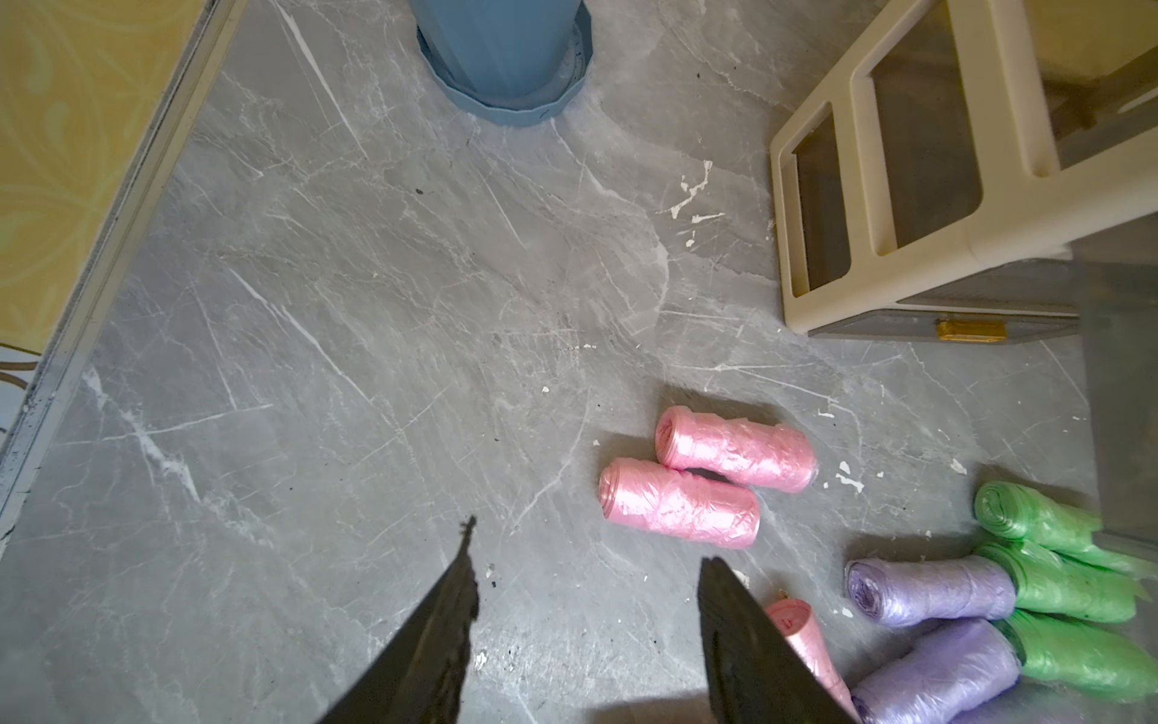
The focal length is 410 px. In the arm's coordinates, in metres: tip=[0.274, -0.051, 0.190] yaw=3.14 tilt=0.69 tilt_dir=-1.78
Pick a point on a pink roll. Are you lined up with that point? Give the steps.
Pink roll: at (657, 499)
Where the gripper would land if lowered straight down: (538, 490)
Offset right in the picture ≈ 0.071 m
Offset up in the picture ≈ -0.003 m
Picture right, in the arm's axes = (cos(yaw), sin(yaw)) = (cos(3.14), sin(3.14)) = (-1.000, 0.002)
Picture up, in the arm's axes = (-sin(yaw), cos(yaw)) = (-0.002, -1.000)
Move = offset right * picture right + offset up * picture up = 0.071 * (-1.000, 0.002) + (-0.003) * (-0.002, -1.000) = (-0.071, 0.003) m
Target = tip + move = (0.274, -0.051) + (-0.071, 0.003) = (0.203, -0.048) m
Distance to move = sqrt((-0.071)^2 + 0.003^2) = 0.071 m
Lined up (within 0.02 m)? 0.071 >= 0.02, so no
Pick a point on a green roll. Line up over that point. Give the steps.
Green roll: at (1063, 639)
Where the gripper would land if lowered straight down: (538, 490)
Offset right in the picture ≈ 0.359 m
Offset up in the picture ≈ -0.098 m
Picture right, in the arm's axes = (cos(yaw), sin(yaw)) = (cos(3.14), sin(3.14)) = (-1.000, 0.002)
Picture up, in the arm's axes = (-sin(yaw), cos(yaw)) = (-0.002, -1.000)
Move = offset right * picture right + offset up * picture up = 0.359 * (-1.000, 0.002) + (-0.098) * (-0.002, -1.000) = (-0.359, 0.099) m
Target = tip + move = (0.274, -0.051) + (-0.359, 0.099) = (-0.085, 0.048) m
Distance to move = sqrt((-0.359)^2 + 0.099^2) = 0.372 m
Lined up to begin with (within 0.02 m)? 0.372 >= 0.02, so no
